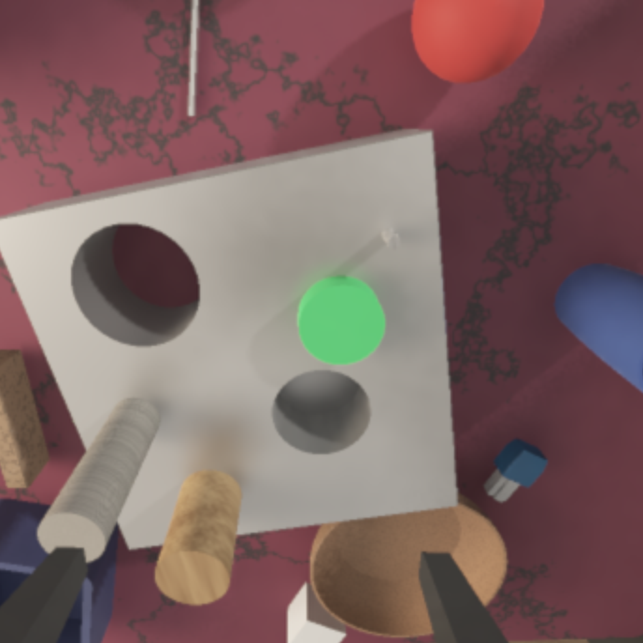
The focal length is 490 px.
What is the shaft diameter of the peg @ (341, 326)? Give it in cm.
3.1
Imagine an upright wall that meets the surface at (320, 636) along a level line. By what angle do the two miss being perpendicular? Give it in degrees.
2
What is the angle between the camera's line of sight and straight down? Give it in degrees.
22
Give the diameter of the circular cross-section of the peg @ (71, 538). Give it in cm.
2.0
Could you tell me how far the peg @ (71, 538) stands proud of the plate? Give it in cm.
6.6
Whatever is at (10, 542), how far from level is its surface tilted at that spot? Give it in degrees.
90
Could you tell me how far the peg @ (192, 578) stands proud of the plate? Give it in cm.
4.5
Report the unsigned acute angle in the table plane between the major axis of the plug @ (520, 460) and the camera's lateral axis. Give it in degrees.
62
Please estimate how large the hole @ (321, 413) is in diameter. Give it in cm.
4.2
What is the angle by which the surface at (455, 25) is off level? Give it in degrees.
37
